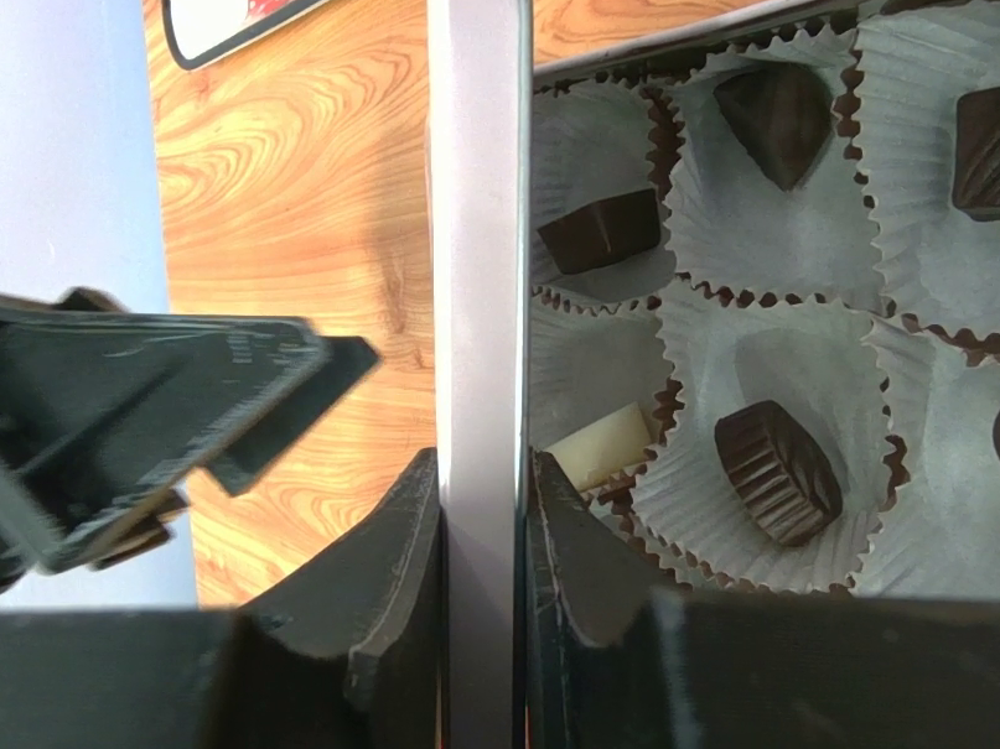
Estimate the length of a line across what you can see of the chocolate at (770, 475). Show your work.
Real size ≈ 2.5 cm
Edges: (738, 495), (819, 447)
Size in the image = sqrt((819 - 738)^2 + (495 - 447)^2) = 94 px
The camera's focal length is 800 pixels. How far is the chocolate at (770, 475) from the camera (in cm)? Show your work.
Distance = focal length * real size / size in the image = 800 * 2.5 / 94 = 21.3 cm
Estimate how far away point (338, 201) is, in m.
0.394
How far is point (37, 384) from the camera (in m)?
0.206
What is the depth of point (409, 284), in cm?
35.4
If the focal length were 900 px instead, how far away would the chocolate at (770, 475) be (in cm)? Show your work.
Distance = focal length * real size / size in the image = 900 * 2.5 / 94 = 23.9 cm
